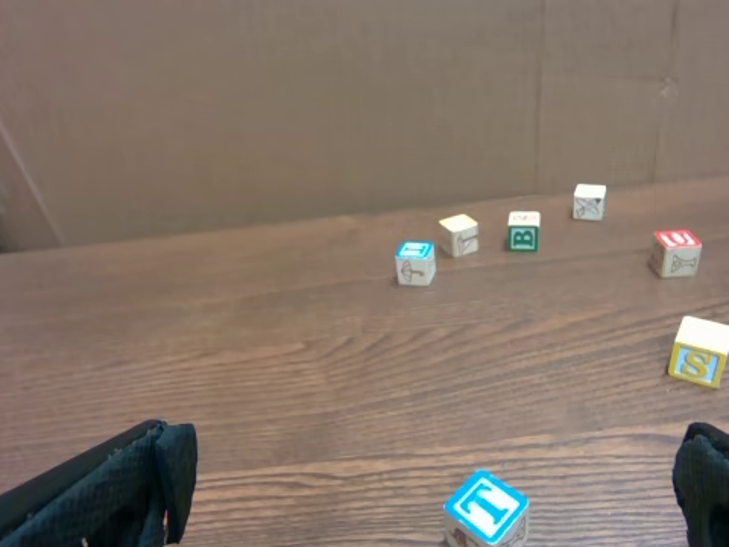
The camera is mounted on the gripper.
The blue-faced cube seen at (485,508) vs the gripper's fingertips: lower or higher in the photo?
Lower
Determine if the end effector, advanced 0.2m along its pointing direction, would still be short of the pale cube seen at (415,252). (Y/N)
Y
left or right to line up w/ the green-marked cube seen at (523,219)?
Right
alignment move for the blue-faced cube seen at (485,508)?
0.033m to the right, 0.126m down
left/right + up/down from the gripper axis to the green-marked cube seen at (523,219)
0.108m to the right, 0.096m down
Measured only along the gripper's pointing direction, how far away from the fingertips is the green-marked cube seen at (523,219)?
Approx. 0.397m
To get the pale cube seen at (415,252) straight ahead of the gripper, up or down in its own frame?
Down
